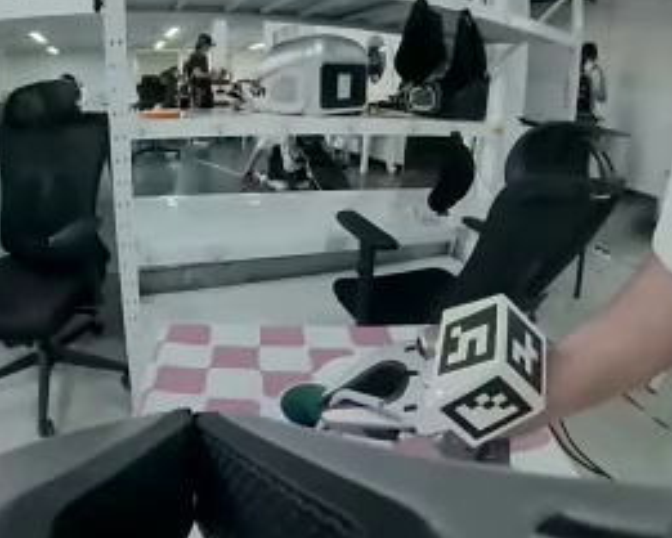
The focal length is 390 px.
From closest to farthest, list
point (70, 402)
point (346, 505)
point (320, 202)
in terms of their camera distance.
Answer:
point (346, 505)
point (70, 402)
point (320, 202)

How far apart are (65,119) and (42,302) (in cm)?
66.7

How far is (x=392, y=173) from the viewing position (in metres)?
4.337

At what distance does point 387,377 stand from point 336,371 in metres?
0.302

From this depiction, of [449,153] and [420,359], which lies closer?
[420,359]

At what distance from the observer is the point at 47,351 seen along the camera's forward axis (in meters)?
1.159

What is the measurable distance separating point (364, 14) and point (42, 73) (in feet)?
21.464

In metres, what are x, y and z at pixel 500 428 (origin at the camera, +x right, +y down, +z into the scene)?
(0.135, 0.124, 0.315)

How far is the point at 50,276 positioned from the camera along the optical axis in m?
1.061

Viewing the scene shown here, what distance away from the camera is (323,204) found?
1.582 metres

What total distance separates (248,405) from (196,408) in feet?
0.257

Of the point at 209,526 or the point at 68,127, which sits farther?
the point at 68,127

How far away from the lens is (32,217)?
1.099 m

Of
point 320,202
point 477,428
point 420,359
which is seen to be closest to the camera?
point 477,428

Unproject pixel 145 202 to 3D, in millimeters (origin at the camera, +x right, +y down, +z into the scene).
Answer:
(-732, -261, 1377)

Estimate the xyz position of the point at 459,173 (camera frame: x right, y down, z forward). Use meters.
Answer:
(0.434, -0.316, 1.382)

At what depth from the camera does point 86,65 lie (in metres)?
5.135

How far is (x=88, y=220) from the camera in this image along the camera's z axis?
3.232 feet

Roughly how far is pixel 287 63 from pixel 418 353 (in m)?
1.044

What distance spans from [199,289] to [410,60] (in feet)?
4.258

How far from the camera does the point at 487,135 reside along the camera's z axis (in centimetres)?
151.4

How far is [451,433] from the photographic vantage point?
336 mm

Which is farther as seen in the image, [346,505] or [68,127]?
[68,127]
